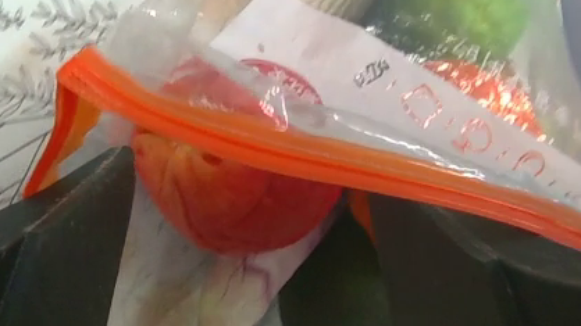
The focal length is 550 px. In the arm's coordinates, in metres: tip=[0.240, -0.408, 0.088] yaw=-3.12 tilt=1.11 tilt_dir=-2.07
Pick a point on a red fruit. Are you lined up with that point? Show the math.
Red fruit: at (230, 190)
Spot straight below the gripper: (248, 163)
Gap right in the picture ≈ -0.008 m
Gap up in the picture ≈ -0.007 m
Picture right, in the arm's axes = (cos(yaw), sin(yaw)) = (cos(-3.12), sin(-3.12)) = (-1.000, -0.022)
Picture up, in the arm's axes = (-sin(yaw), cos(yaw)) = (0.022, -1.000)
Move = gap right × picture right + gap up × picture up = -0.008 × (-1.000, -0.022) + (-0.007) × (0.022, -1.000) = (0.008, 0.007) m
Goal = tip + move = (0.240, -0.408) + (0.008, 0.007) = (0.248, -0.401) m
Length of the move = √(0.008² + 0.007²) = 0.011 m
Lined up (within 0.02 m)? 0.011 < 0.02, so yes
